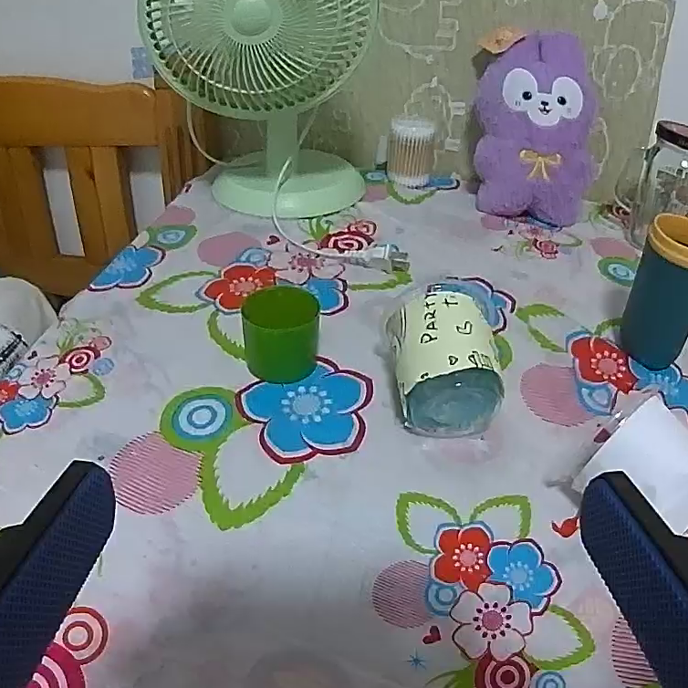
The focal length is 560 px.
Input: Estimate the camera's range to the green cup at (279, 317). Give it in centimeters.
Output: 38.2 centimetres
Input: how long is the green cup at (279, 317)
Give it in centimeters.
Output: 6.8 centimetres
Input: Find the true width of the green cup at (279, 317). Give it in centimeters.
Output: 4.7 centimetres
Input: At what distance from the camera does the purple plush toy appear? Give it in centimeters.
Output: 55.6 centimetres
